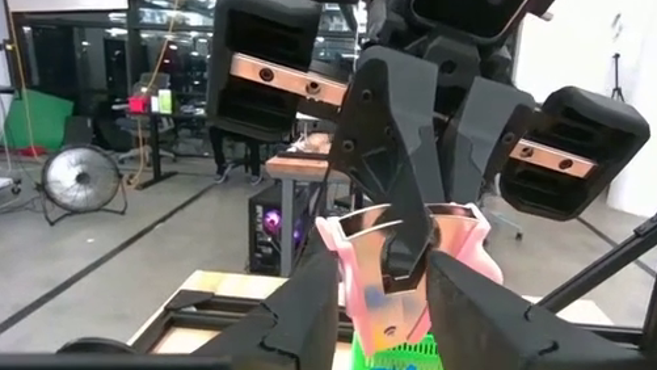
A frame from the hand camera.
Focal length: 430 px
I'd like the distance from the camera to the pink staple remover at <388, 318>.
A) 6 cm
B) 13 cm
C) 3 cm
B
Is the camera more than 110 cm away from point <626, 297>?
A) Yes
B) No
A
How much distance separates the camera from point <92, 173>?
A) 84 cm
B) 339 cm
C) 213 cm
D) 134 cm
B
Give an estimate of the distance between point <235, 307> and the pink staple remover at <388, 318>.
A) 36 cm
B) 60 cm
B
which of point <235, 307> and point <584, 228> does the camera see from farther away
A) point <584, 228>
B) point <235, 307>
A
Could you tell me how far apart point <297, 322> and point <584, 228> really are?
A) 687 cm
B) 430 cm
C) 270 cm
B
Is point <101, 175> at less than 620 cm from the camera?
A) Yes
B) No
A
